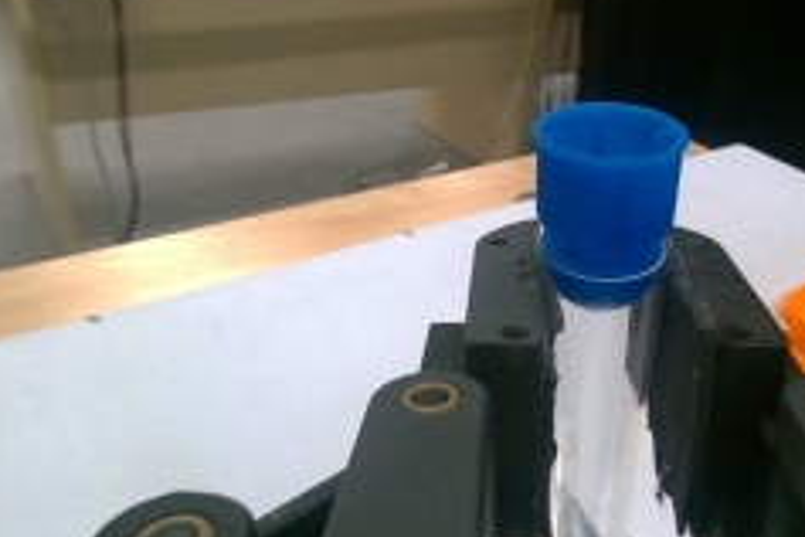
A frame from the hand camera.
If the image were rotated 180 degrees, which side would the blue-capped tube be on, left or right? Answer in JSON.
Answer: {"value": "left"}
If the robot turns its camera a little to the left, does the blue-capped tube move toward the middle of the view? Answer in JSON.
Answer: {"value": "no"}
